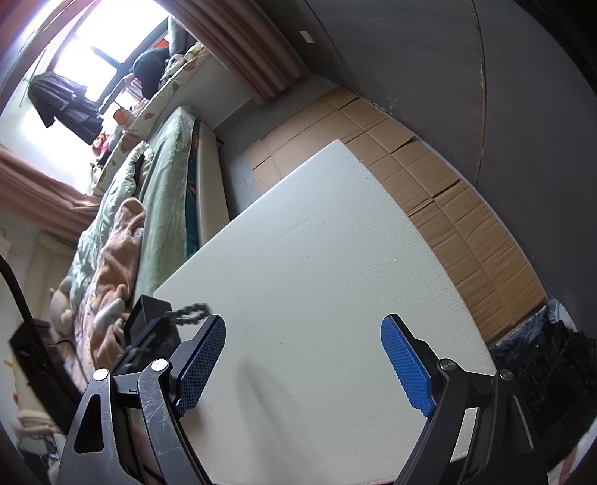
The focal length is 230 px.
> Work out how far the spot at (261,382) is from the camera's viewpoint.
21.2 cm.
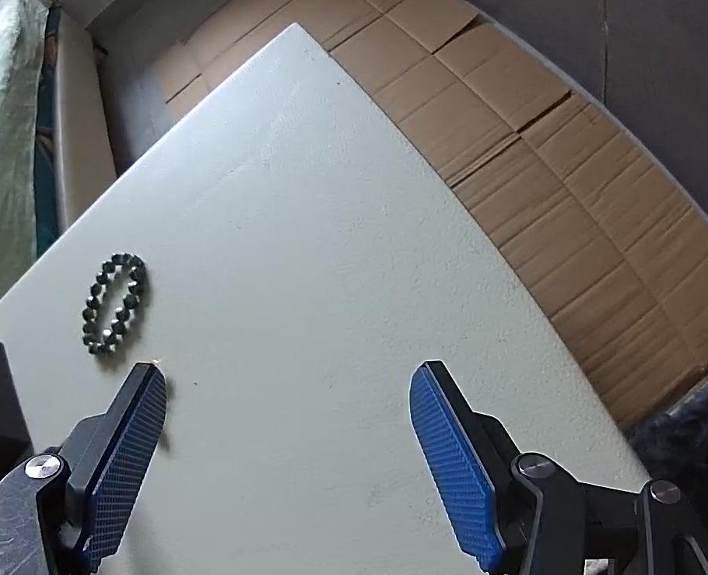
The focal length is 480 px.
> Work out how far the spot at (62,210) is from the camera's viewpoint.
67.2 cm.
